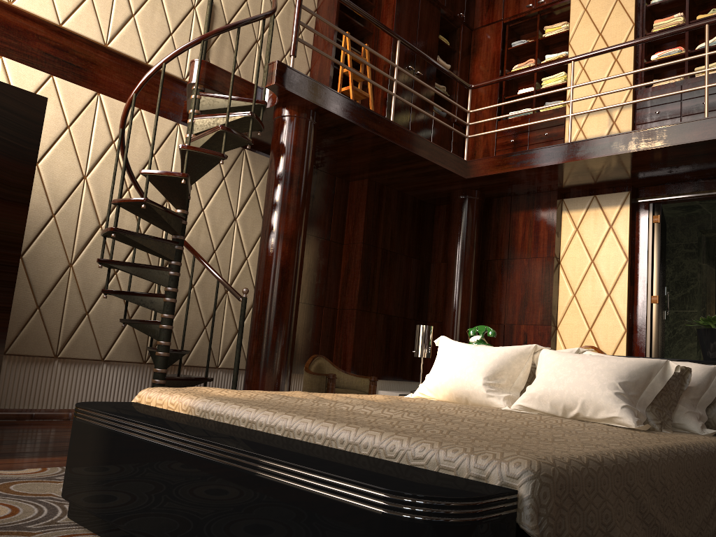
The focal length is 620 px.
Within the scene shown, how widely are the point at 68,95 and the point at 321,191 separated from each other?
2.27m

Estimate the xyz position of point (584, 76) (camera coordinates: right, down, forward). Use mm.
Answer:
(2075, -1761, 5688)

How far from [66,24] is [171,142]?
1.00 m

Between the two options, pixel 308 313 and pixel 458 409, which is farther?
pixel 308 313

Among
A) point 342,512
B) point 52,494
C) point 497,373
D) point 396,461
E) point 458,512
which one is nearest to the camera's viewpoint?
point 458,512

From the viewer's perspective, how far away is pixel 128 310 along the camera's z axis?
4263mm

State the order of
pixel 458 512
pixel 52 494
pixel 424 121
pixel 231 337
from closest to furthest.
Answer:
pixel 458 512 < pixel 52 494 < pixel 231 337 < pixel 424 121

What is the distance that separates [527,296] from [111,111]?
3729 mm

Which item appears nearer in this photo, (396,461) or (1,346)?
(396,461)

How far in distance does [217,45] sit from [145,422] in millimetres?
3980

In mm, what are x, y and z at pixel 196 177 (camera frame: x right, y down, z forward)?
(-1014, -570, 3900)

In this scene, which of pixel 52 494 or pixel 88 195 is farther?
pixel 88 195

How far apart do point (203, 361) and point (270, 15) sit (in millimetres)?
2506

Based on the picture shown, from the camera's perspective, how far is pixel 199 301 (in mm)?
4664

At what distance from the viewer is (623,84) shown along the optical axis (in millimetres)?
5419

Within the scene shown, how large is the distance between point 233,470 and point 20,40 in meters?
3.72

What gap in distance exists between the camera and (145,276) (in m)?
3.82

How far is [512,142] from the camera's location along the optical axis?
6166mm

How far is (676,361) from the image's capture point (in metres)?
2.51

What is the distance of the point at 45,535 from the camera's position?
1.62m

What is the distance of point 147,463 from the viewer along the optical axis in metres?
1.50

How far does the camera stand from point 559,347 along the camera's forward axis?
541 cm

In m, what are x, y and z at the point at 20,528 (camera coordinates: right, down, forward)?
(-0.90, 0.69, 1.66)
